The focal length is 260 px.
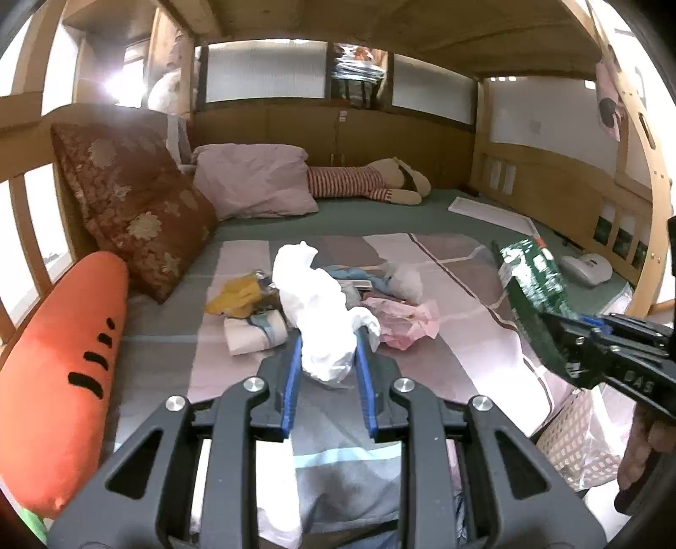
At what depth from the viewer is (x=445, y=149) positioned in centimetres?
153.6

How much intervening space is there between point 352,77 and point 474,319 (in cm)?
167.7

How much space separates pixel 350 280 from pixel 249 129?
1205 mm

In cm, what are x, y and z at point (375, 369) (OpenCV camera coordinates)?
(1.7, 3.4, 8.6)

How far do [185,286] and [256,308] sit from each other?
0.759ft

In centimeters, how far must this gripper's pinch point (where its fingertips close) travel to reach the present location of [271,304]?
29.6

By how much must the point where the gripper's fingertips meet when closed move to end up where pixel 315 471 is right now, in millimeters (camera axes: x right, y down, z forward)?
(-13, 174, 84)

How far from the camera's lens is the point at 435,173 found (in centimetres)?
160.3

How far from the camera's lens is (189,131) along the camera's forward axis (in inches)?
42.44

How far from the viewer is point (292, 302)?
0.128 metres

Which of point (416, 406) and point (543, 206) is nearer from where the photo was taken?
point (416, 406)

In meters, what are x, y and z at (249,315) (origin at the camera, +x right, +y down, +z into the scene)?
(-0.118, 0.064, 0.374)

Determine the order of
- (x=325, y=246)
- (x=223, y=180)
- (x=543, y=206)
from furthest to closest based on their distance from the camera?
(x=543, y=206), (x=223, y=180), (x=325, y=246)

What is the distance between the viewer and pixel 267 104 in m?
1.231

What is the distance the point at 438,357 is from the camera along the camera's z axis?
1.193ft

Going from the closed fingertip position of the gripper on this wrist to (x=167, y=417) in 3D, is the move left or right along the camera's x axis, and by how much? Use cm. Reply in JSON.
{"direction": "left", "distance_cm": 4.5}

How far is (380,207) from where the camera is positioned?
1.080 meters

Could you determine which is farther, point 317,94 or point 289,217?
point 317,94

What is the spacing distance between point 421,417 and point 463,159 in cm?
201.1

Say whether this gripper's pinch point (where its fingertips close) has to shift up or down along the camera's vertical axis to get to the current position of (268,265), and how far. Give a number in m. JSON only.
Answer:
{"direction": "up", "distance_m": 0.051}

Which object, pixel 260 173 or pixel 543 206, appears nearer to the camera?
pixel 260 173

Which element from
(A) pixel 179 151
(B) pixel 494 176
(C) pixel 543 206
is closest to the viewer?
(A) pixel 179 151

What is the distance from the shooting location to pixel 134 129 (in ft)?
1.493

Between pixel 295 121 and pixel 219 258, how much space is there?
105.6 cm

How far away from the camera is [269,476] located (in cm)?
20.5

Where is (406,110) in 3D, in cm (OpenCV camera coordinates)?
(50.4, -104.8, 139.0)

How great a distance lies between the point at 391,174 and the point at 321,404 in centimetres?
116.6
